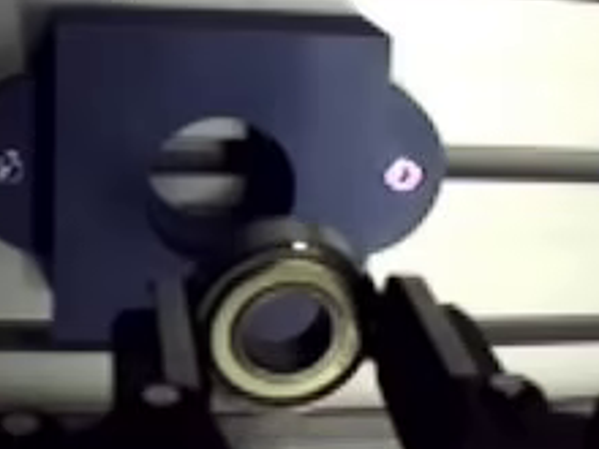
the spot at <194, 287> depth (from camera):
17.8 centimetres
the spot at <521, 197> depth (from camera):
28.0 centimetres
true distance the spot at <529, 96> to the spot at <330, 434>:
10.7 centimetres
direct distance the spot at <458, 1>–the spot at <521, 197>:
5.7 centimetres
distance from camera to the spot at <123, 197>:
22.9 centimetres
lens-to-spot at <529, 96> distance:
26.9 centimetres
